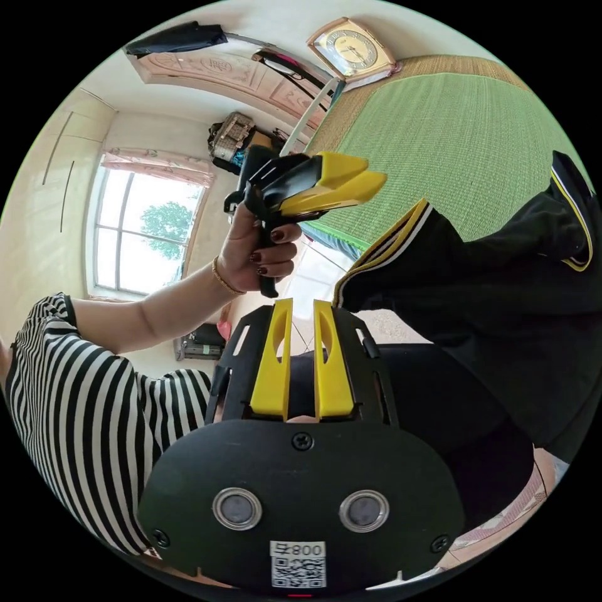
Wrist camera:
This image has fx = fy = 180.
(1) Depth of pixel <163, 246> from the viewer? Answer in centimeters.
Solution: 299.4 centimeters.
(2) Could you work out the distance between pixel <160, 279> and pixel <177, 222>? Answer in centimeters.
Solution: 140.5 centimeters.
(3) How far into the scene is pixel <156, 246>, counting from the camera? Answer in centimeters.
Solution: 291.7 centimeters.
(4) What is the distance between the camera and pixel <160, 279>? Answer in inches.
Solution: 131.6 inches.
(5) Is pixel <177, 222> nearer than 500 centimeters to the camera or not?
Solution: Yes.
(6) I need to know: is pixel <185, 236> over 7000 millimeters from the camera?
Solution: No.
